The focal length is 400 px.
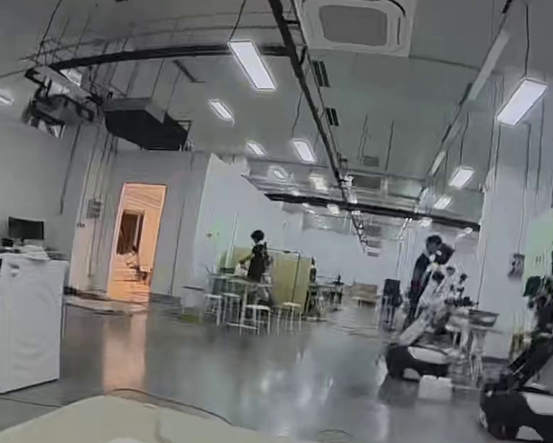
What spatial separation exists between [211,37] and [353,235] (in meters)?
4.736

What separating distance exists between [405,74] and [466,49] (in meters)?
1.486

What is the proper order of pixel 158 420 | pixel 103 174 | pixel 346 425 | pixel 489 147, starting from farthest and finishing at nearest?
pixel 103 174, pixel 489 147, pixel 346 425, pixel 158 420

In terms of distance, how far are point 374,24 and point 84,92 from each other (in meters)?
5.821

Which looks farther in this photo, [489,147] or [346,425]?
[489,147]

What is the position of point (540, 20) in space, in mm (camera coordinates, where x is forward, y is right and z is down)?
(4621, 3570, -3234)

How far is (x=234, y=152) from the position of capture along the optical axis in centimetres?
852.6

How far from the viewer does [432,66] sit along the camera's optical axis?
265.22 inches

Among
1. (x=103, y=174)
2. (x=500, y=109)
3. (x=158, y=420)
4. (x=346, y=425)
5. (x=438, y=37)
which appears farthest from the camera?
(x=103, y=174)

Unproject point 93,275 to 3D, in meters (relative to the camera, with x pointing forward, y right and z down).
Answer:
(7.513, -3.669, 0.891)

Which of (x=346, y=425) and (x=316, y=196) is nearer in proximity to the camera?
(x=346, y=425)

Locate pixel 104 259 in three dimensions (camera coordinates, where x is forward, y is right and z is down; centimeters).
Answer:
(752.9, -340.0, 59.3)

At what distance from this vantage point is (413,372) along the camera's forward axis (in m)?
3.760

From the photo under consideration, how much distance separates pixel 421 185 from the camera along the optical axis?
8277mm

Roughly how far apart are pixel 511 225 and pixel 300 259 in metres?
3.846

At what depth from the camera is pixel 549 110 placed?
5.834 m

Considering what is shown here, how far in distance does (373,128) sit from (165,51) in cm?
500.0

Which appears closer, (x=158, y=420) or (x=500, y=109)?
(x=158, y=420)

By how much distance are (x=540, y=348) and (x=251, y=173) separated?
6.914m

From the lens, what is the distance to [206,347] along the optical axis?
14.927 feet

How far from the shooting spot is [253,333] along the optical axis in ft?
19.334

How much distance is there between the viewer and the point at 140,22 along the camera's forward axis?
6952mm

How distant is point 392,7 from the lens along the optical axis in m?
3.070
